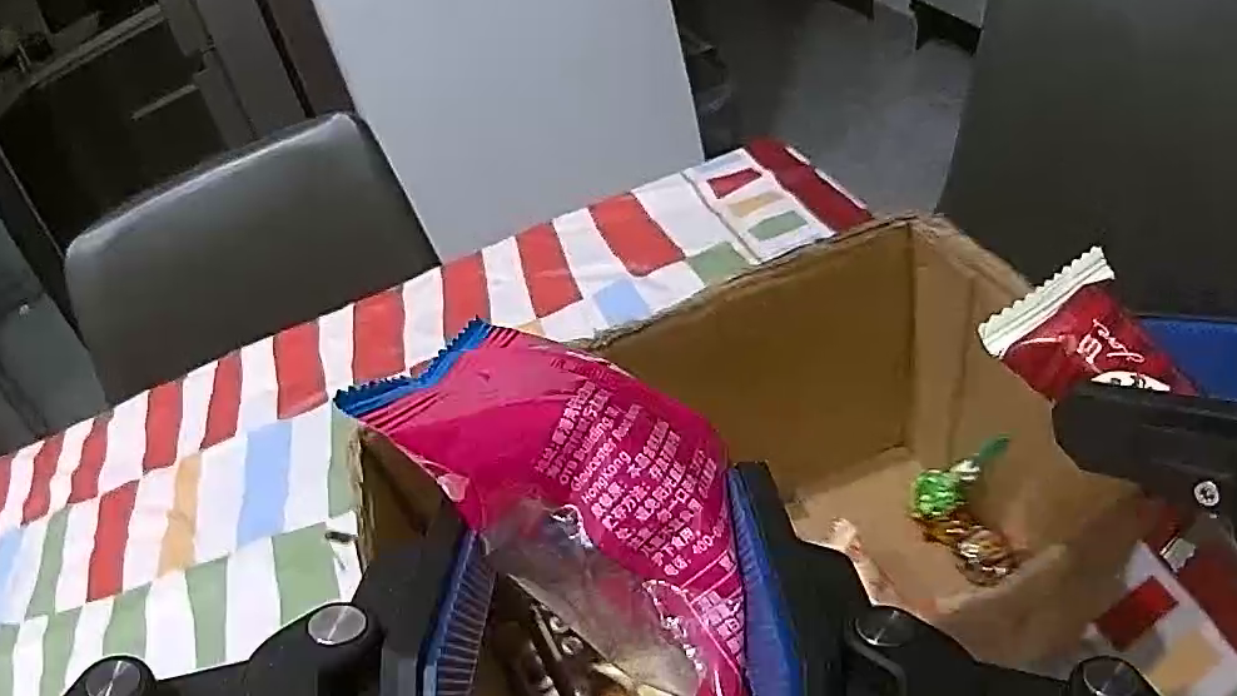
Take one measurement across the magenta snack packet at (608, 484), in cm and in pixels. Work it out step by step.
Actual span ≈ 3.5 cm
Endpoints: (526, 588), (675, 402)
Apparent span = √((675 - 526)² + (588 - 402)²) = 238 px
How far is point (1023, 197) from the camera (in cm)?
70.5
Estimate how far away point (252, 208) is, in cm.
66.6
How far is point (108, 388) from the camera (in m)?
0.648
